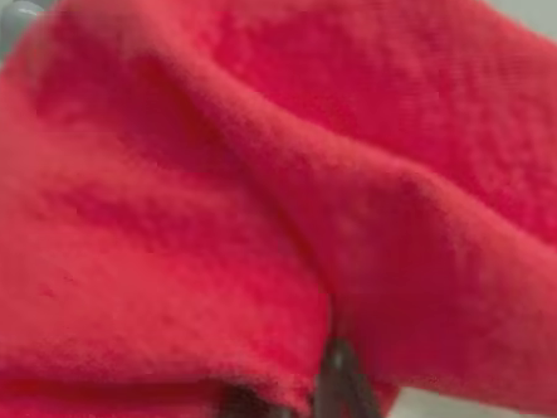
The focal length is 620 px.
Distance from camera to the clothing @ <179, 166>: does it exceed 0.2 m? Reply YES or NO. NO
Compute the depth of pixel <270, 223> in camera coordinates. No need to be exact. About 0.10 m
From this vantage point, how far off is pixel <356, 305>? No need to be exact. About 0.10 m
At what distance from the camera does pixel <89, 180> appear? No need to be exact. About 0.10 m
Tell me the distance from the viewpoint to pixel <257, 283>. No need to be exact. About 0.09 m
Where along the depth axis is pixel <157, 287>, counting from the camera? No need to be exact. About 0.09 m
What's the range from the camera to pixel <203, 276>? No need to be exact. About 0.09 m
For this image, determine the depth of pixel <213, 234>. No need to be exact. About 0.10 m
